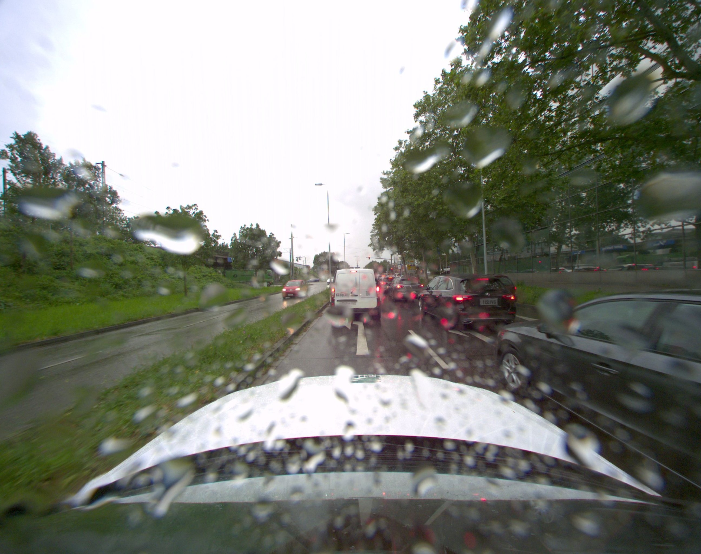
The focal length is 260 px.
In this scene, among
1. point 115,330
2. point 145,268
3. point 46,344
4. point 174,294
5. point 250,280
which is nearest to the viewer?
point 46,344

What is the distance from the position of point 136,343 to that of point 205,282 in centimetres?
2719

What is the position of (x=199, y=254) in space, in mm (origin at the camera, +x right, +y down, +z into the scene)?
(-13713, -1822, 23112)

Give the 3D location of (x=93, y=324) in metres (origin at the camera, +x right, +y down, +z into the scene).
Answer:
(-10.10, 1.85, 10.11)

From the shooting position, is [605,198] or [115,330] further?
[605,198]

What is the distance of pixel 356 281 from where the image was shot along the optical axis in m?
8.81

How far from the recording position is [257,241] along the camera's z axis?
3488cm

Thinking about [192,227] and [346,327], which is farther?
[192,227]

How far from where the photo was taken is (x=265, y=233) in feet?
116

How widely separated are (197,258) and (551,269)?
32.6 m

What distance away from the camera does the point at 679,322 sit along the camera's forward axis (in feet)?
6.40

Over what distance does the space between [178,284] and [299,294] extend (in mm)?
13434

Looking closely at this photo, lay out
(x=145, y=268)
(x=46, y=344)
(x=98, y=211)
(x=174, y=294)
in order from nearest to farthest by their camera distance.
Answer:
(x=46, y=344)
(x=98, y=211)
(x=174, y=294)
(x=145, y=268)

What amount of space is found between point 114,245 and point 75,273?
698 centimetres

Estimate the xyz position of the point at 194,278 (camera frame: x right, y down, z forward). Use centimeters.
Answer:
(-1928, 33, 3133)

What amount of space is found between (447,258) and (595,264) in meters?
57.0

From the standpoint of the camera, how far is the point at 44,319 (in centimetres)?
1067

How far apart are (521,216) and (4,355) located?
27.1 metres

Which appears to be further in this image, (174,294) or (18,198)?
(174,294)

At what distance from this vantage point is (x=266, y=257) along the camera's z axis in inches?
1350

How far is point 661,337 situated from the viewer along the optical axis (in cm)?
213

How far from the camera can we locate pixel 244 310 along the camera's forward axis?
14393 millimetres

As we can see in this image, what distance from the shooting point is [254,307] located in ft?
51.0
